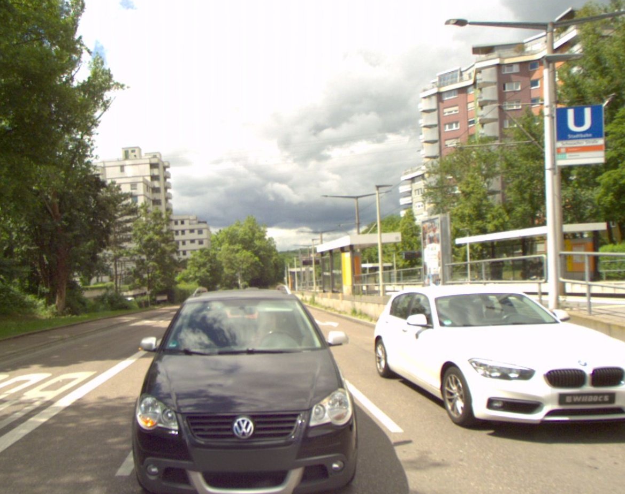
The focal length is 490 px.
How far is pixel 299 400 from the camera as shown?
3.36 metres

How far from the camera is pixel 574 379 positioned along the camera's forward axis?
4874 mm

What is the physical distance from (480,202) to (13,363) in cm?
5167

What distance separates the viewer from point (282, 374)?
12.4ft

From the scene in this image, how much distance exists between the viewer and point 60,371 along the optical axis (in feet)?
30.5

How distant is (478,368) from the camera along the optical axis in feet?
16.6

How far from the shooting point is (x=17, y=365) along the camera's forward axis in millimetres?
10321

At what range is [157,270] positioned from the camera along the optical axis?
42.3m

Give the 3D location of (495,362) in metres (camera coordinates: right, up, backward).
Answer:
(1.73, -1.16, -5.08)

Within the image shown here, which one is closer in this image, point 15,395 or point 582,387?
point 582,387

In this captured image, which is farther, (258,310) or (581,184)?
(581,184)

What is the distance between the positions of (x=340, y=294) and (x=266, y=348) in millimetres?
21233

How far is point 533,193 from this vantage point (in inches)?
2103

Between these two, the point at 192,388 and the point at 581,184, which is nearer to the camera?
the point at 192,388

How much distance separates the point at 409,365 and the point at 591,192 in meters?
45.2

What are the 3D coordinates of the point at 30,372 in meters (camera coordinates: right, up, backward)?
(-6.01, -2.64, -9.25)

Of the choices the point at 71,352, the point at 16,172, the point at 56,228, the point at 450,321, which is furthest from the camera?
the point at 56,228

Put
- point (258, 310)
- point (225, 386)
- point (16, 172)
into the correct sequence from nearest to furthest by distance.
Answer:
point (225, 386) → point (258, 310) → point (16, 172)

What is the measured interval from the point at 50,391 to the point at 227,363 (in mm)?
4559

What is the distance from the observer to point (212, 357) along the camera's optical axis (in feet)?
16.3

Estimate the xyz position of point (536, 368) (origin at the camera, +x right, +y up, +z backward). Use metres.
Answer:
(2.06, -1.18, -4.98)

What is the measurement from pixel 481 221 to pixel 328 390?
54.4 metres

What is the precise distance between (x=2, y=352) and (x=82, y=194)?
2040 cm
